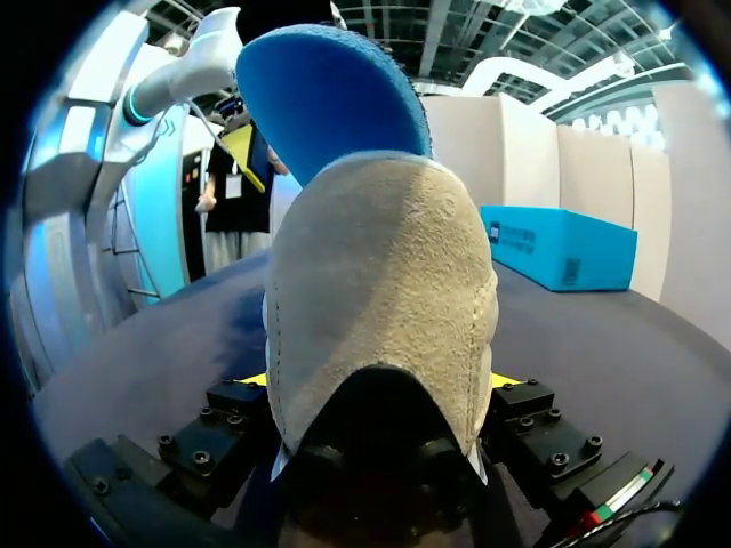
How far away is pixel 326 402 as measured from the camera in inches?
2.40

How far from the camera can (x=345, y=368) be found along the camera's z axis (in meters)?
0.061

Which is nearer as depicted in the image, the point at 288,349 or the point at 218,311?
the point at 288,349

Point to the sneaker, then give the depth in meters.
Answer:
(384,298), 0.063 meters

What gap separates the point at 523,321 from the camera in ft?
0.791

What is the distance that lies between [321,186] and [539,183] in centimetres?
209.2

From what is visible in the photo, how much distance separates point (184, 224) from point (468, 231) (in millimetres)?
2932

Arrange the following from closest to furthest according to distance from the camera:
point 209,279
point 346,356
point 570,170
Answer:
1. point 346,356
2. point 209,279
3. point 570,170

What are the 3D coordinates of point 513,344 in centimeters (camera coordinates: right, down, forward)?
(12.4, 5.9, 19.6)

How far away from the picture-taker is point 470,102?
1385 millimetres

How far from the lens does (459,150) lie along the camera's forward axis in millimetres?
1559

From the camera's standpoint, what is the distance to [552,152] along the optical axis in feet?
4.869

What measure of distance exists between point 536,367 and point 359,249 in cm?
18.3

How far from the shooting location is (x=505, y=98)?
1.234 m

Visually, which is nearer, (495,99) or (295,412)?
(295,412)

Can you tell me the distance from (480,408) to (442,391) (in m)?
0.022

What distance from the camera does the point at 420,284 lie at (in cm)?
6.4

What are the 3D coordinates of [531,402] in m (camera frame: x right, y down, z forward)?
(0.055, 0.045, 0.068)
